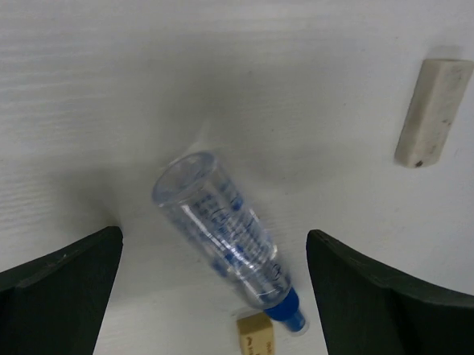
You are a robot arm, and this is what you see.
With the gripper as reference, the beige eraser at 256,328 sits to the right.
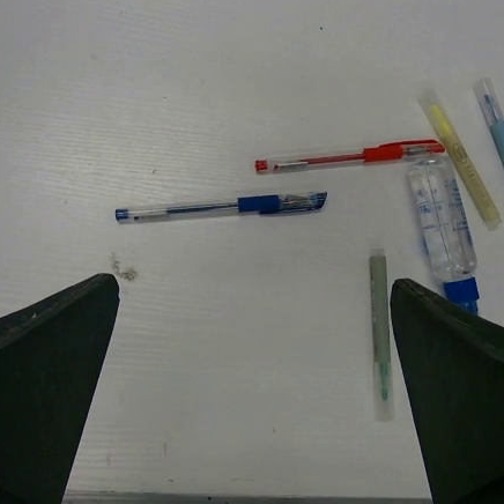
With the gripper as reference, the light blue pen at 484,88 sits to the right.
